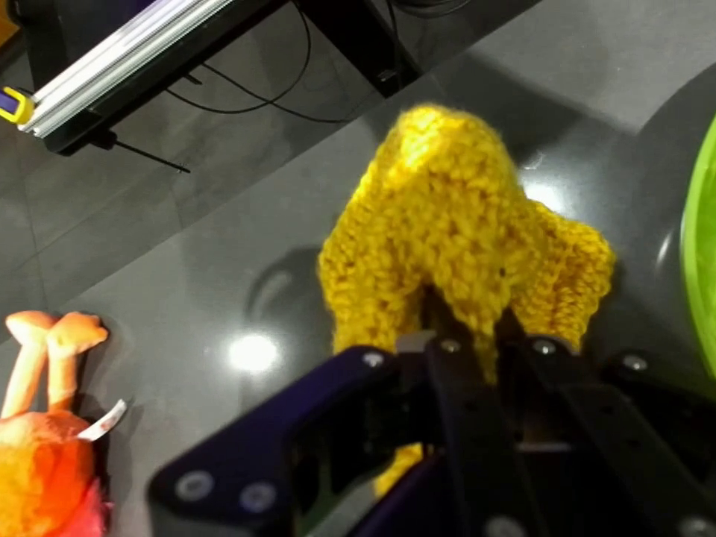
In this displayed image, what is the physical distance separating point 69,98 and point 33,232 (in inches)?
60.76

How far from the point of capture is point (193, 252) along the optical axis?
358 mm

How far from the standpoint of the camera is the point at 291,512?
87 mm

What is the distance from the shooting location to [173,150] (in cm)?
161.5

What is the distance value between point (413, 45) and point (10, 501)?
48.64 inches

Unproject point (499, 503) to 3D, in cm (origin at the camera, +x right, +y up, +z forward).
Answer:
(1.9, -3.1, 7.2)

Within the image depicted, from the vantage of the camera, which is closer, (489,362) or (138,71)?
(489,362)

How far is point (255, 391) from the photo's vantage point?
1.058 feet

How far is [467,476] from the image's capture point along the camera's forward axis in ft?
0.254

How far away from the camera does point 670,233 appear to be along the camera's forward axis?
9.37 inches

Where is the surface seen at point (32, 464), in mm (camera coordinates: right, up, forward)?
(-178, -107, 304)

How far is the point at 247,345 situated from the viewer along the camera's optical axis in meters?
0.329

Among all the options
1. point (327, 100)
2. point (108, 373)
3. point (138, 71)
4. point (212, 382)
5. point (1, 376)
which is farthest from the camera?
point (327, 100)

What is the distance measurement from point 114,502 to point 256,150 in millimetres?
1226

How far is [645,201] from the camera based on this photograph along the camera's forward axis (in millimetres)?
244

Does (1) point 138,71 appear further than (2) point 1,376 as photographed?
Yes

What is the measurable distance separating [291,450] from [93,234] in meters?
1.802

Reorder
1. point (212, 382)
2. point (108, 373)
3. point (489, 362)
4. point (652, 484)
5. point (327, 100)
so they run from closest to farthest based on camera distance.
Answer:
point (652, 484)
point (489, 362)
point (212, 382)
point (108, 373)
point (327, 100)

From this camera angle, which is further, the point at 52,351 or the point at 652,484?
the point at 52,351

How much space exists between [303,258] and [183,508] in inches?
9.58

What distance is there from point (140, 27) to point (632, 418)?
0.512m

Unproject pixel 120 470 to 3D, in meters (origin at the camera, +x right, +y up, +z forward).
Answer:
(-0.154, -0.131, 0.358)

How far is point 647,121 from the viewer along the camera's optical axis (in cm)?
24.9
